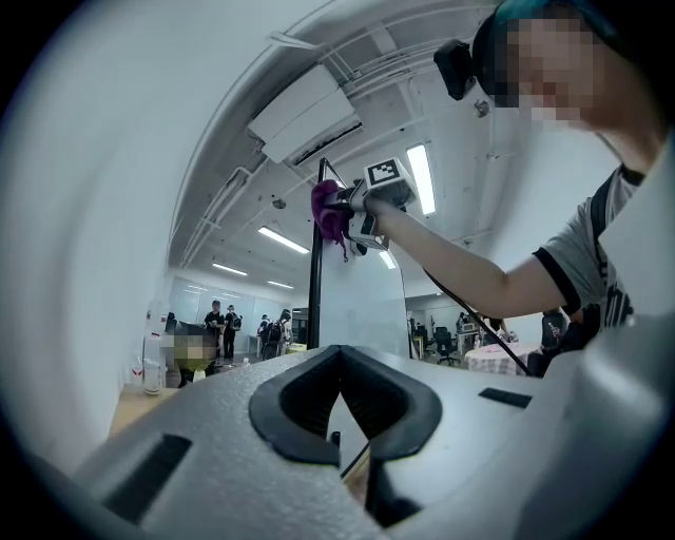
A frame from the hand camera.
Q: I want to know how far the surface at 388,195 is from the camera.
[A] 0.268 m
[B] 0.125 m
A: A
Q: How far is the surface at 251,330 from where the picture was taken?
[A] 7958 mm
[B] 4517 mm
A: B
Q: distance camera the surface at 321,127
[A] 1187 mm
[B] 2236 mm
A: A
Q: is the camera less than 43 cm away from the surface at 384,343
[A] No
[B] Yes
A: A
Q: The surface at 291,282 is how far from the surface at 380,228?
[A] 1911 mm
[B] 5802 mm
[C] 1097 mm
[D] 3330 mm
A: B
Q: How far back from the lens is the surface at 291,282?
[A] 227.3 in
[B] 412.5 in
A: A
